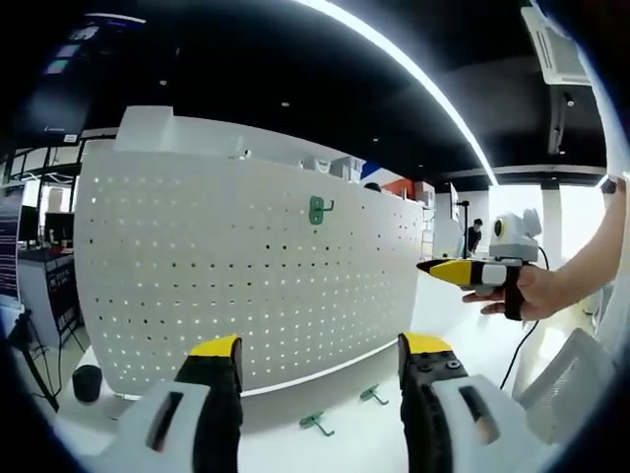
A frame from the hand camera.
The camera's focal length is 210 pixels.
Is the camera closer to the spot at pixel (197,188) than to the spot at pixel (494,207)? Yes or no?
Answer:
yes
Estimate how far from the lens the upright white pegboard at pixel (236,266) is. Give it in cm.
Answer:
approx. 26.1 centimeters
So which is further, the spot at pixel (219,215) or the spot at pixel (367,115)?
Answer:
the spot at pixel (367,115)
